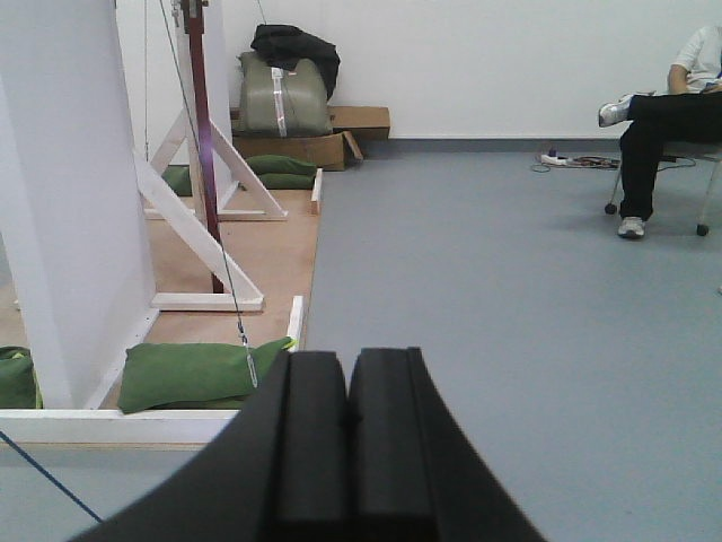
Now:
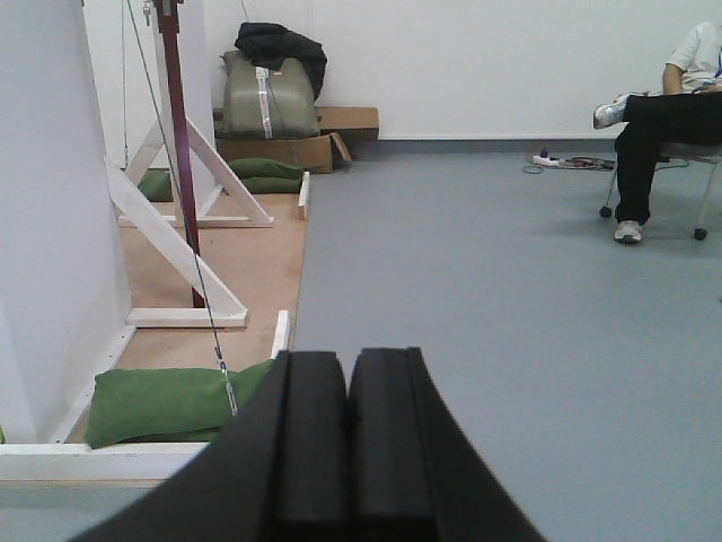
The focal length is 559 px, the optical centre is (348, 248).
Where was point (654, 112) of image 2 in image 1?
[657, 111]
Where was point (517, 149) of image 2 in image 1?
[526, 149]
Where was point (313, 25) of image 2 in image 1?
[327, 26]
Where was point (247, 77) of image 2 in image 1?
[263, 77]
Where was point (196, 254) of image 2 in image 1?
[218, 243]
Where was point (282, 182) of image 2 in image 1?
[296, 178]
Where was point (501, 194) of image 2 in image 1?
[509, 192]
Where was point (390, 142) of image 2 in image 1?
[401, 141]
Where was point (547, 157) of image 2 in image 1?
[555, 156]
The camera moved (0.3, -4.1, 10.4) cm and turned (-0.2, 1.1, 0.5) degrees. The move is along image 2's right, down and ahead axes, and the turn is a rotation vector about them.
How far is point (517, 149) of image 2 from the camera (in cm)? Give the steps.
In image 1: (526, 149)
Lens distortion: small
Corrected for the turn = (526, 149) rotated by (0.2, -1.1, -0.5) degrees = (513, 146)
Shift in x = 513 - 517 = -4 px, too small to triangulate
Depth ≈ 419.9 cm
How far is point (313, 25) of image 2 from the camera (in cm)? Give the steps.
In image 1: (327, 26)
Lens distortion: small
Corrected for the turn = (327, 26) rotated by (0.2, -1.1, -0.5) degrees = (314, 24)
Shift in x = 314 - 313 = 1 px, too small to triangulate
Depth ≈ 384.0 cm
